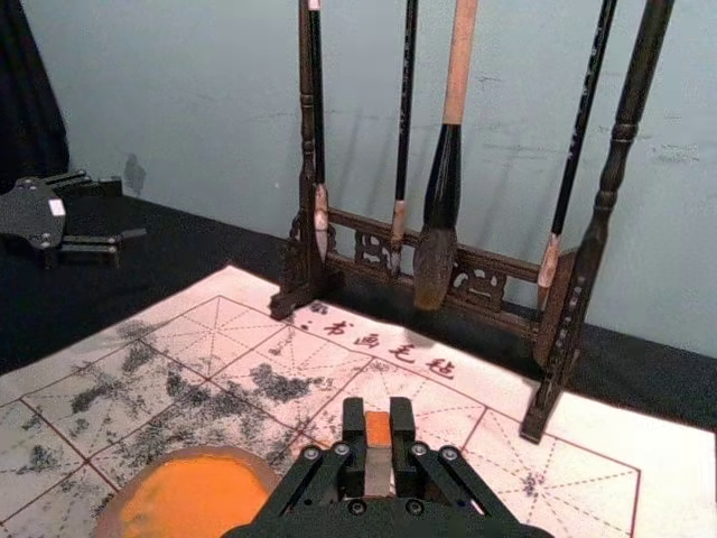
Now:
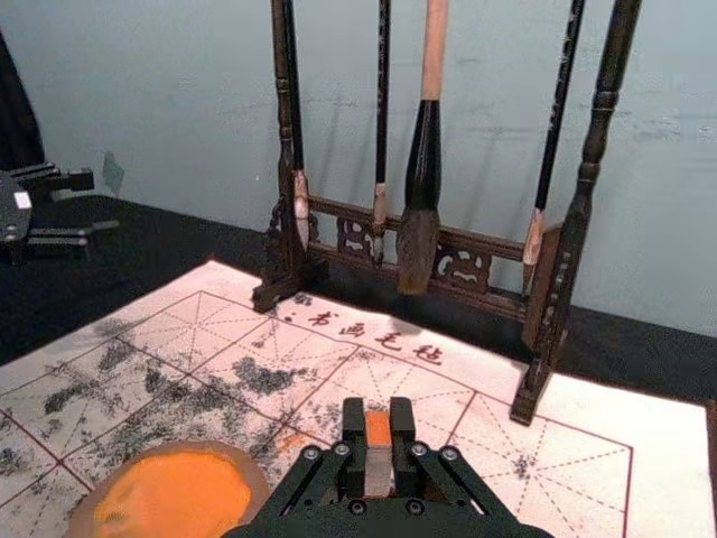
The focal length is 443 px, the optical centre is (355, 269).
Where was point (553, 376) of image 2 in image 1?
[564, 395]
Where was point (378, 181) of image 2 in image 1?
[397, 198]
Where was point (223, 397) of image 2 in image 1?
[241, 403]
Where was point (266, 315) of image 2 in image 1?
[282, 322]
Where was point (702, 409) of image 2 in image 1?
[711, 435]
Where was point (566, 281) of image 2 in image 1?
[579, 304]
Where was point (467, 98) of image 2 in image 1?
[487, 116]
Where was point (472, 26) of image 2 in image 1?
[494, 46]
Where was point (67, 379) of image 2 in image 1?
[93, 379]
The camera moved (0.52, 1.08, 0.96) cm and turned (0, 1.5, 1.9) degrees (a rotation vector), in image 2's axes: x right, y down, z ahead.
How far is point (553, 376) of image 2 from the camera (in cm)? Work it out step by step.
In image 1: (564, 395)
Lens distortion: small
Corrected for the turn = (564, 395) rotated by (0, -1.5, -1.9) degrees = (554, 387)
Disparity in y = 387 - 376 = 11 px
Pixels from centre = 387 - 269 = 118 px
Depth = (focal length × move down - pixels from centre × move ahead) / disparity = (443 × 1.08 - 118 × 0.96) / 11 = (478.44 - 113.28) / 11 = 365.16 / 11 = 33.2 cm
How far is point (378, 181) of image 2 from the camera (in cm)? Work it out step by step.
In image 1: (397, 198)
Lens distortion: small
Corrected for the turn = (397, 198) rotated by (0, -1.5, -1.9) degrees = (383, 197)
Disparity in y = 197 - 181 = 16 px
Pixels from centre = 197 - 269 = -72 px
Depth = (focal length × move down - pixels from centre × move ahead) / disparity = (443 × 1.08 - (-72) × 0.96) / 16 = (478.44 - (-69.12)) / 16 = 547.56 / 16 = 34.2 cm
